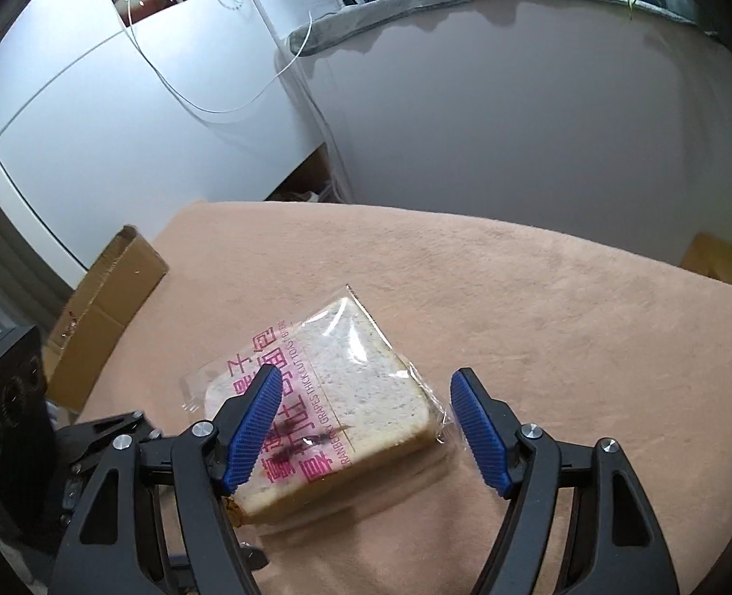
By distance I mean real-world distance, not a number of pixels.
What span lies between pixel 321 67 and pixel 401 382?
0.681 m

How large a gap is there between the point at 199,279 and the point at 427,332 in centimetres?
23.3

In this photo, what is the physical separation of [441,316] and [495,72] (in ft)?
1.587

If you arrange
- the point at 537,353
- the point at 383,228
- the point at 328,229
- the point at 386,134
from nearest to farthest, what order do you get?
the point at 537,353 → the point at 383,228 → the point at 328,229 → the point at 386,134

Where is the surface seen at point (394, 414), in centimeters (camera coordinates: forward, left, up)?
(10.4, -1.0, -4.3)

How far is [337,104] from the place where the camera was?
0.583 meters

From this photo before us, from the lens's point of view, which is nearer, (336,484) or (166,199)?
(336,484)

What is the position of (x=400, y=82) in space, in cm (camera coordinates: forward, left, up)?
(46.9, -7.0, 42.5)

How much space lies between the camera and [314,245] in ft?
0.746

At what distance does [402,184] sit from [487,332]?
0.640m

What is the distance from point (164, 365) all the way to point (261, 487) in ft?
0.573

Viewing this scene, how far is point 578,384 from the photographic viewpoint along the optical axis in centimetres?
10.7

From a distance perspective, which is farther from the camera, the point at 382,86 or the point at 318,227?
the point at 382,86

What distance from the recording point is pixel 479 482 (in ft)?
0.330

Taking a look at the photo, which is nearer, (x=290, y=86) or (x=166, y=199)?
(x=166, y=199)

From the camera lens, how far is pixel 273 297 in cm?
20.8

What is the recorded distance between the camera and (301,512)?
0.113 metres

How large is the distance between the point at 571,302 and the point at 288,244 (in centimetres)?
21.1

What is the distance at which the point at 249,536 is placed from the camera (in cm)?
10.9

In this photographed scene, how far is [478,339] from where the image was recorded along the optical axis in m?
0.140

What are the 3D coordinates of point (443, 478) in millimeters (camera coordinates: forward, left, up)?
(107, -33, -77)

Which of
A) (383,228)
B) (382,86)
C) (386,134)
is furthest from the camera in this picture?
(386,134)

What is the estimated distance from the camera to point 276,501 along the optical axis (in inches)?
3.70
